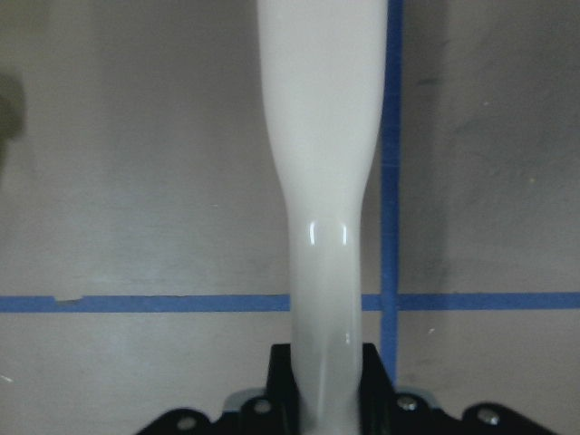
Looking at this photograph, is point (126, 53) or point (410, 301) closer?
point (126, 53)

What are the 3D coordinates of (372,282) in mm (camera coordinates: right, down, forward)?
(43, 38, 235)

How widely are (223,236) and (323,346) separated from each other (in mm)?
117

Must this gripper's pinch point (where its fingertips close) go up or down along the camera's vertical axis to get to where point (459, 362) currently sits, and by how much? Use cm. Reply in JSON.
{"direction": "down", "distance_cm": 2.6}

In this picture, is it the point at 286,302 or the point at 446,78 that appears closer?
the point at 446,78

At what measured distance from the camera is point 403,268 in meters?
0.233

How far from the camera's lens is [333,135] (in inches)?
4.92

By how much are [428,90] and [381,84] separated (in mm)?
98

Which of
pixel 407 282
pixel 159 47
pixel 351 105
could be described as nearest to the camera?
pixel 351 105

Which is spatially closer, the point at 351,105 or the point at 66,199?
the point at 351,105

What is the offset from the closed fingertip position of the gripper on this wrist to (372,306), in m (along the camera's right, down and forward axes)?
(0.032, -0.008, 0.078)

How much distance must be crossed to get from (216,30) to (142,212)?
103mm

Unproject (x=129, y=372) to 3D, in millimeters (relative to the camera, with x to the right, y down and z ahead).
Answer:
(-98, 93, 246)

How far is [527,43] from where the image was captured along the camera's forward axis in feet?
0.694

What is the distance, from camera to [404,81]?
0.215m

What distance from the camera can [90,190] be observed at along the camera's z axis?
22.7cm

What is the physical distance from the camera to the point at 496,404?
0.108m

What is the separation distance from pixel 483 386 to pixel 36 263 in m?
0.267

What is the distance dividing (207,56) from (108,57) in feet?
0.169

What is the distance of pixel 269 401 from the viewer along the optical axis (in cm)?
11.5

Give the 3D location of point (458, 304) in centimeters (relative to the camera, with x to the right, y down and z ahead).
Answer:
(9.2, 5.1, 23.7)

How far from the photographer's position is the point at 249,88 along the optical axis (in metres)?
0.217

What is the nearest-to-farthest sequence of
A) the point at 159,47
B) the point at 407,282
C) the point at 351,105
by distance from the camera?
the point at 351,105 < the point at 159,47 < the point at 407,282

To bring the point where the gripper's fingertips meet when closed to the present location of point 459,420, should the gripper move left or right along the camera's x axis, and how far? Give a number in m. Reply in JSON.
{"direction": "right", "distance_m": 0.034}

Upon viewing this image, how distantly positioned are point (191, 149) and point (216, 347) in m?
0.114

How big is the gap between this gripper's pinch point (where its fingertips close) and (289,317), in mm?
81

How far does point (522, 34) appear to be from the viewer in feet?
0.692
